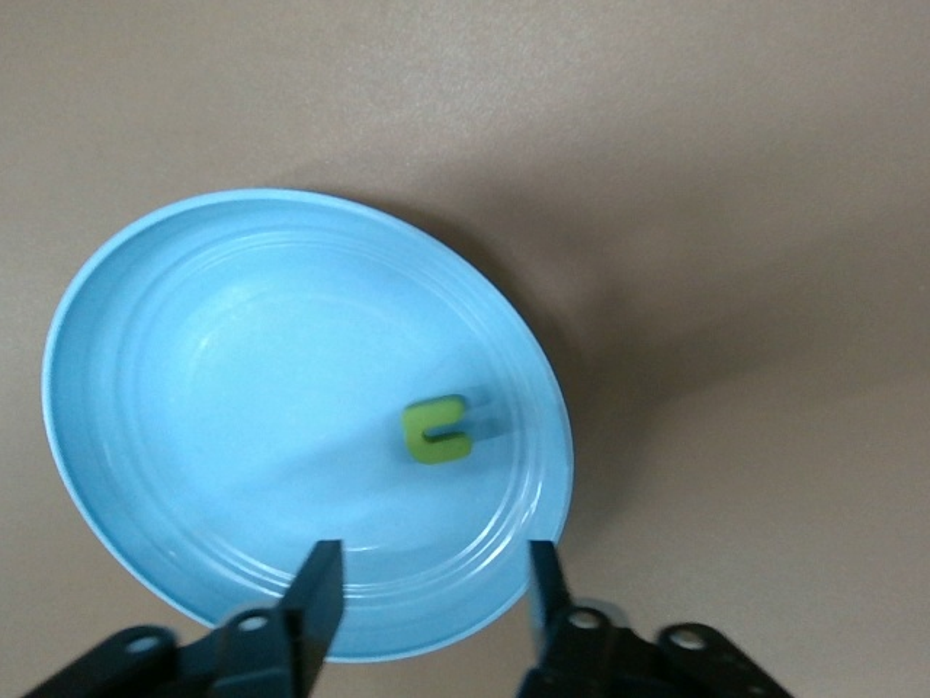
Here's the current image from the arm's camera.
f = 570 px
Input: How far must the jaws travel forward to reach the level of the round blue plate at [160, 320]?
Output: 5.5 cm or so.
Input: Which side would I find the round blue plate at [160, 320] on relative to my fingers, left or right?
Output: Going by the photo, left.
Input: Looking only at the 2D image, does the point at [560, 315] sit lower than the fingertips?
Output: No.
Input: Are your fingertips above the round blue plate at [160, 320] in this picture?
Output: No.
